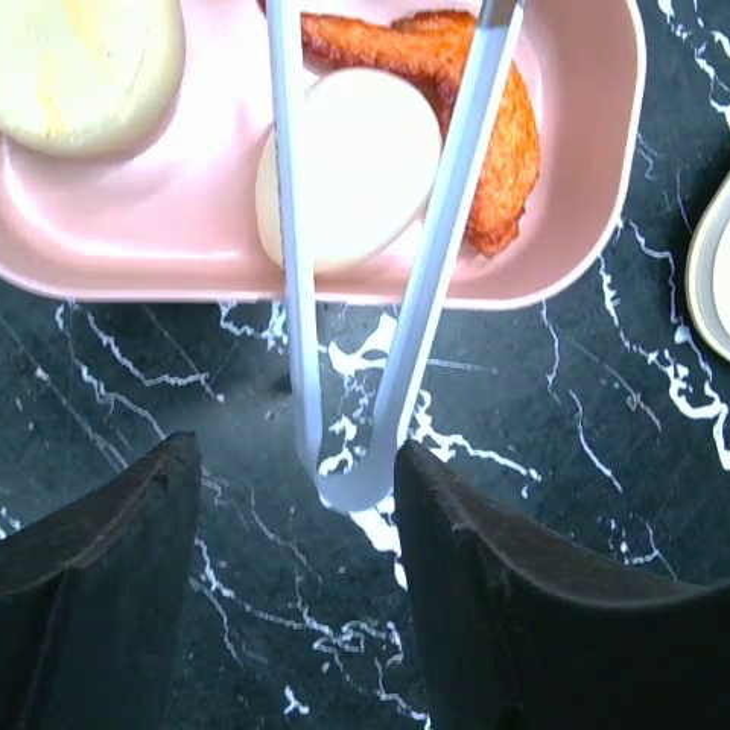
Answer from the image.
If I drag the white egg at (371, 136) straight away from the round tan bun at (67, 64), which way does it move in the image, left or right? Right
Of the two upright gridlines in a rule-of-thirds overlay, which one, right or left, is more distant from the pink tray at (95, 231)? Right
Seen from the camera, does reaching the round tan bun at (67, 64) from its right put the hand between the white egg at (371, 136) and the round tan bun at (67, 64)? Yes
